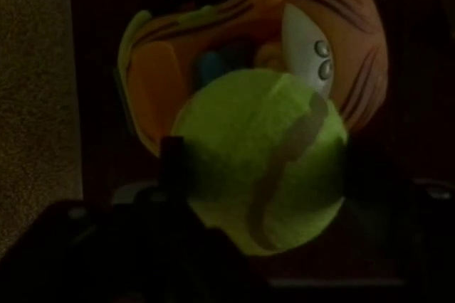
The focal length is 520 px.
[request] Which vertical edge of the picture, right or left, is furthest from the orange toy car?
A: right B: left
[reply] B
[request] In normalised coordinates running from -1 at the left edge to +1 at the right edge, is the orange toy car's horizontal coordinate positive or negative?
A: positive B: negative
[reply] A
